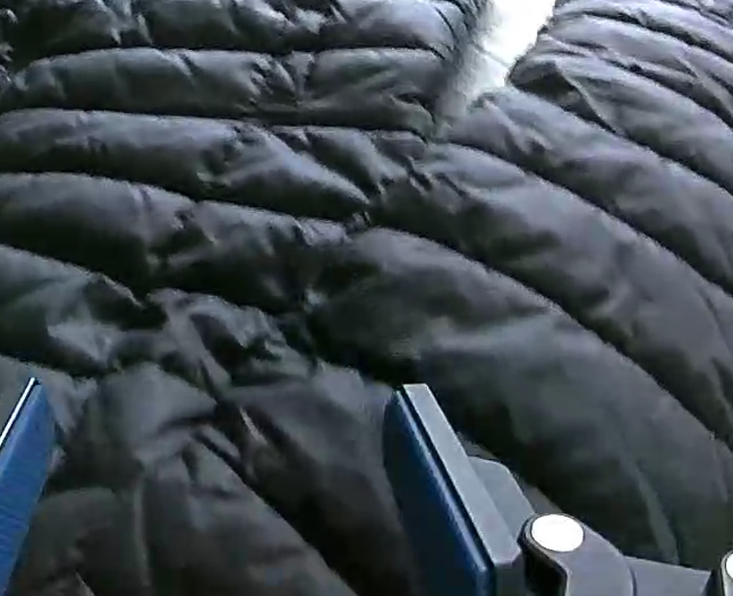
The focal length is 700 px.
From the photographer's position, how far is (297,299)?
0.22 meters

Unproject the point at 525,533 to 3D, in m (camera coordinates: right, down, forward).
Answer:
(0.021, 0.030, 0.085)

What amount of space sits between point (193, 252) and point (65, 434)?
7.7 centimetres

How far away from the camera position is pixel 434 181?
21.4 cm

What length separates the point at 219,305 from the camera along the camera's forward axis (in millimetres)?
221

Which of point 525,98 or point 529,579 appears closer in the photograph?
point 529,579

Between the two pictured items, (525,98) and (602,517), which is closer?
(602,517)

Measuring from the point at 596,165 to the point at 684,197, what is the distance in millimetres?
32

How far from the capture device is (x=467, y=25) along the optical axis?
0.31 meters

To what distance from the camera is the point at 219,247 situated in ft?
0.76

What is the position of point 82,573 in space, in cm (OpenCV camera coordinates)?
(-6.3, 6.7, 14.7)

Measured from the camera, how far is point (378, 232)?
0.690ft

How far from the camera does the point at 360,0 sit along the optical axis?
30.0 centimetres

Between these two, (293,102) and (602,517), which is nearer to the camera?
(602,517)

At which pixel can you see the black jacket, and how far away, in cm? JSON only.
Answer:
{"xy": [266, 241], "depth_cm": 23.3}

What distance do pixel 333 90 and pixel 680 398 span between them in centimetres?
17.8

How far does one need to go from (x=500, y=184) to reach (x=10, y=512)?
6.51 inches

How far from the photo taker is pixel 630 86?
24.7cm
